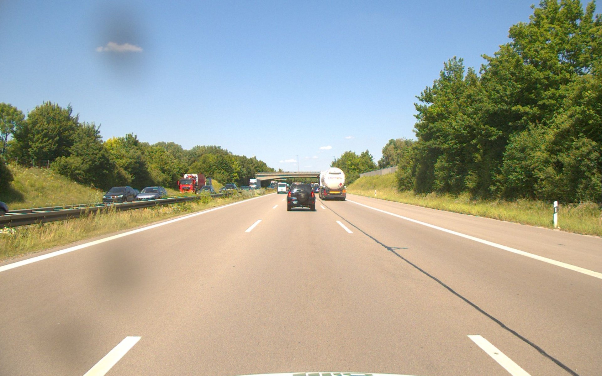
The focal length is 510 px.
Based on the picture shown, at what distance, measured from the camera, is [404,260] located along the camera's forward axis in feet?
34.9

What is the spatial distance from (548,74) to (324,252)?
24.7 m

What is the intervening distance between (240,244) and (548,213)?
52.8 ft

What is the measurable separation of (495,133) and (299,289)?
97.7ft

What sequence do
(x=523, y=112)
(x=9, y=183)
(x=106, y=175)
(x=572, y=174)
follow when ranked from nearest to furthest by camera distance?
(x=572, y=174) < (x=523, y=112) < (x=9, y=183) < (x=106, y=175)

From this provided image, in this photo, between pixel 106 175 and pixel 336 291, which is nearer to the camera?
pixel 336 291

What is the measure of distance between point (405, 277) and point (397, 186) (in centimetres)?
6543

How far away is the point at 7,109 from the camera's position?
69.9 metres

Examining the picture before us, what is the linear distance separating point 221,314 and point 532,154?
27915 millimetres

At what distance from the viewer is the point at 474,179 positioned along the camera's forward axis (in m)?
40.3

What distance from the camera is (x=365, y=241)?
1431 cm

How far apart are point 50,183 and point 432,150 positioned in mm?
46970

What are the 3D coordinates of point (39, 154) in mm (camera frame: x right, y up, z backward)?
(-37120, 3995, -70441)

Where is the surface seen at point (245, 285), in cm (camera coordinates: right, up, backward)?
(-94, -147, -776)

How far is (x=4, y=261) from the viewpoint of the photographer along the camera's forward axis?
33.1 feet

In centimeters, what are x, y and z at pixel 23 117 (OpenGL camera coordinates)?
(-3869, 876, -6934)

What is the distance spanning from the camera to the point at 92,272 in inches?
346

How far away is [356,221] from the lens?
22.4 m

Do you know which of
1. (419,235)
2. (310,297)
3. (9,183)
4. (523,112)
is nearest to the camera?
(310,297)

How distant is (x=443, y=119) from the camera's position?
168 feet

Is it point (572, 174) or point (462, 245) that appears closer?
point (462, 245)

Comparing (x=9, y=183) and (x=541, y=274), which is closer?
(x=541, y=274)

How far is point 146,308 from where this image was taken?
630 cm
